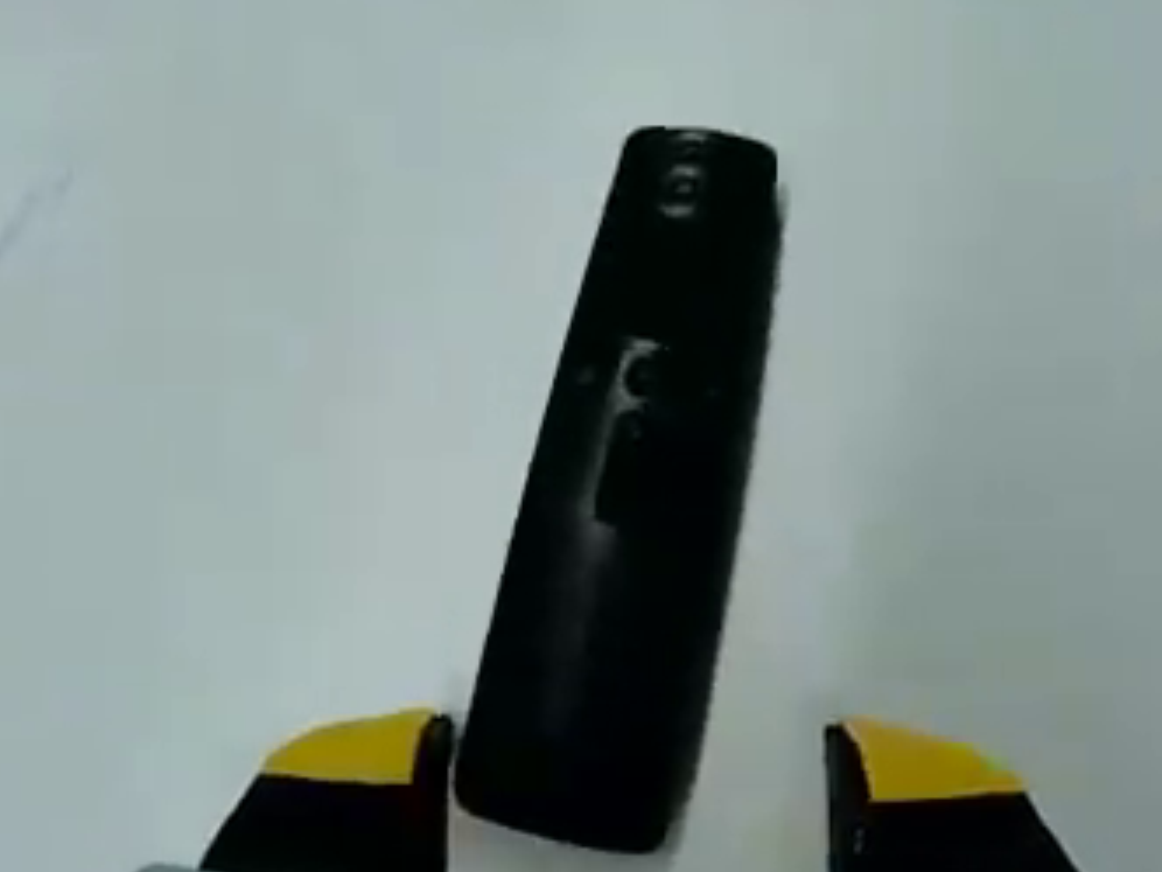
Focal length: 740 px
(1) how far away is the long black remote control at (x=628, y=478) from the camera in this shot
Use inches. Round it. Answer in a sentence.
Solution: The distance between the lens and the long black remote control at (x=628, y=478) is 5 inches.
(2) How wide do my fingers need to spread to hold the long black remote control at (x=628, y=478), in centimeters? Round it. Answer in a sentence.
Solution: The long black remote control at (x=628, y=478) is roughly 4 centimeters across.
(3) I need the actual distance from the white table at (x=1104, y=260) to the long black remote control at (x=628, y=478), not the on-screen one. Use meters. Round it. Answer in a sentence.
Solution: Taking depth into account, the white table at (x=1104, y=260) and the long black remote control at (x=628, y=478) are 0.15 meters apart.
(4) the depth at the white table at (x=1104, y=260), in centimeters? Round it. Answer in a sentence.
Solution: In camera coordinates, the white table at (x=1104, y=260) has a depth of 18 centimeters.
